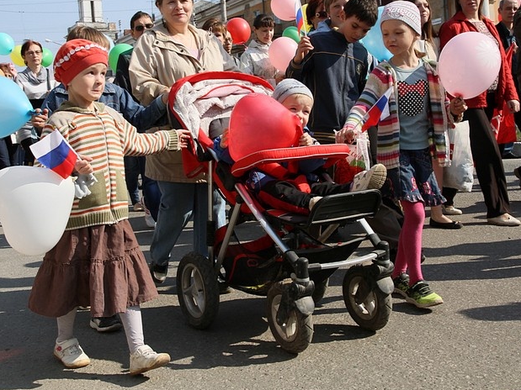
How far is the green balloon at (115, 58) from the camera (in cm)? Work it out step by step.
Opposite edges: (130, 44), (111, 71)
Real span ≈ 41.3 cm
Span in pixels = √((130 − 111)² + (71 − 44)²) = 33 px
Focal length ≈ 660 px
Distance from the camera = focal length × real span ÷ span in pixels = 660 × 41.3 ÷ 33 = 826.0 cm
